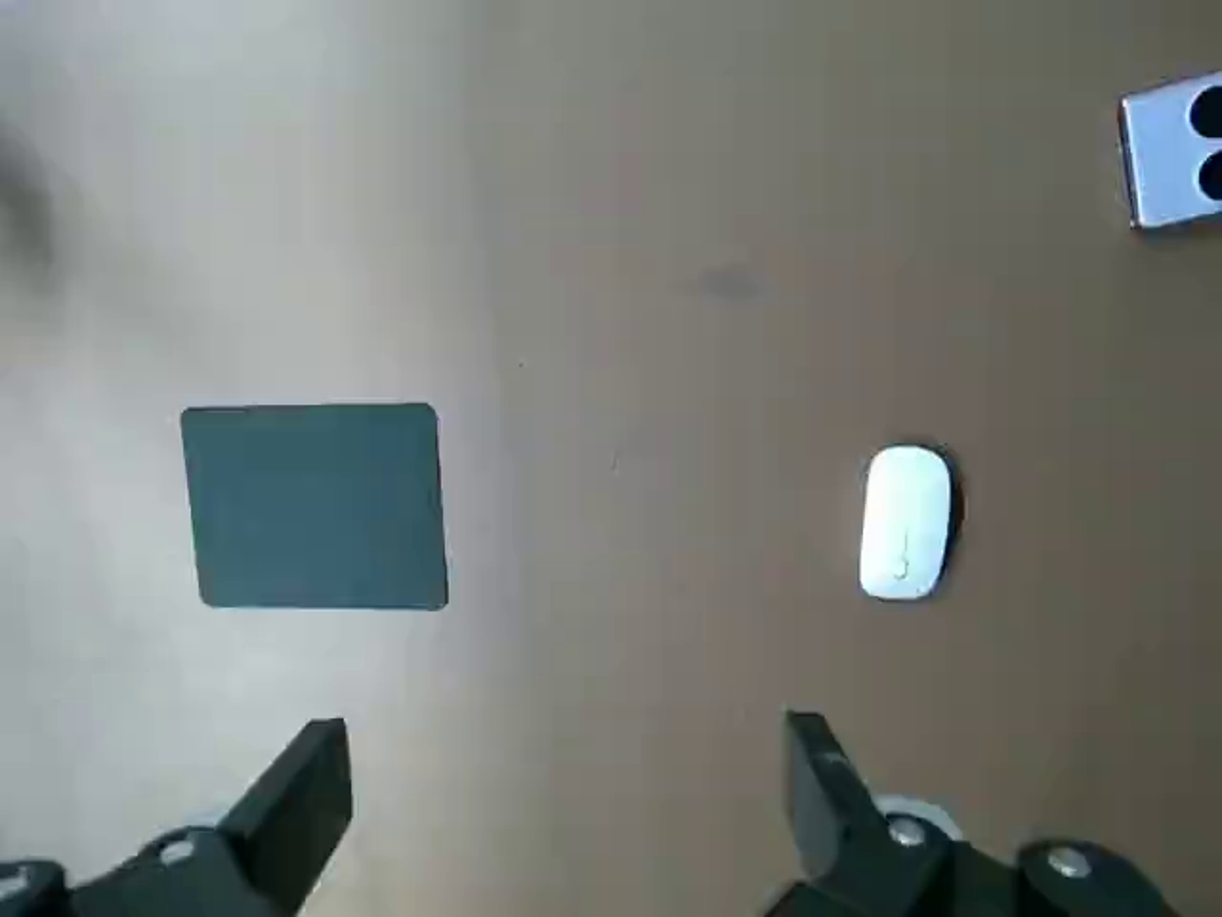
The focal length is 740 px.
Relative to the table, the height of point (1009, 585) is 0 millimetres.
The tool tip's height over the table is 400 millimetres.
